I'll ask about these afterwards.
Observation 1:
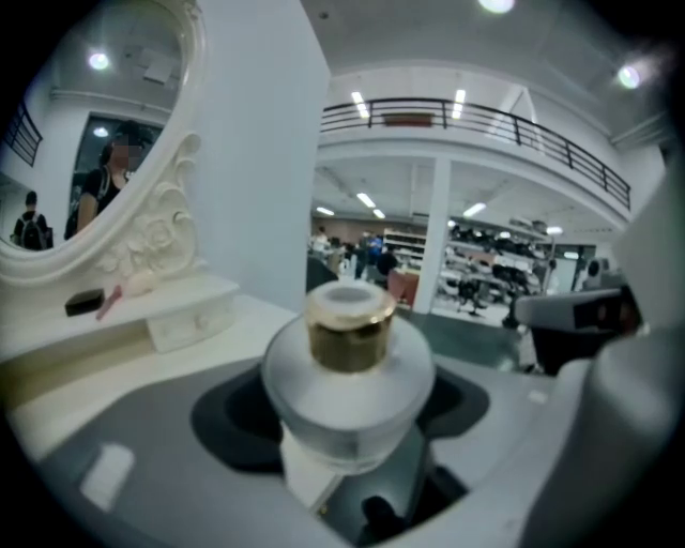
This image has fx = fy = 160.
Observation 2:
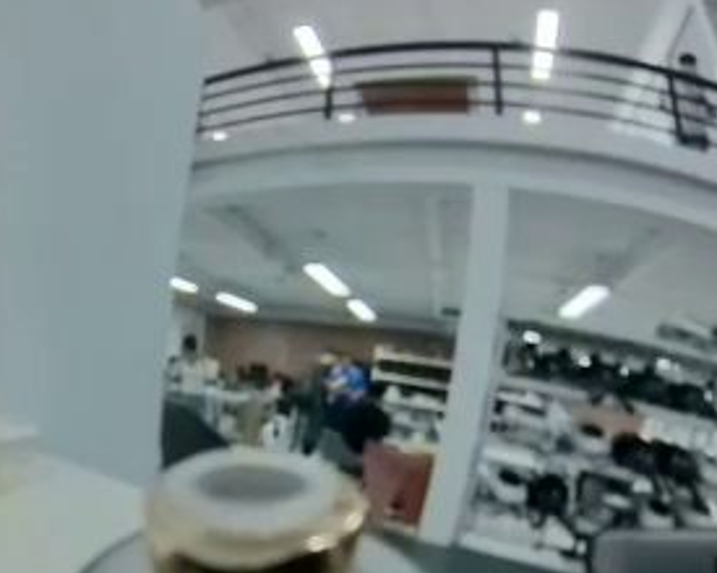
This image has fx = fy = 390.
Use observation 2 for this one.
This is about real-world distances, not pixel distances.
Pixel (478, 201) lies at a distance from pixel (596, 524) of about 2.2 m.
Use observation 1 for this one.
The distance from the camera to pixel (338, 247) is 4.3 m.
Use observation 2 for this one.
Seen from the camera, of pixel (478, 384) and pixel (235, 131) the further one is pixel (235, 131).
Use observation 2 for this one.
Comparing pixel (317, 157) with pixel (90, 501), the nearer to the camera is pixel (90, 501).
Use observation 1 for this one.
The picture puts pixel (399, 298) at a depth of 2.6 m.
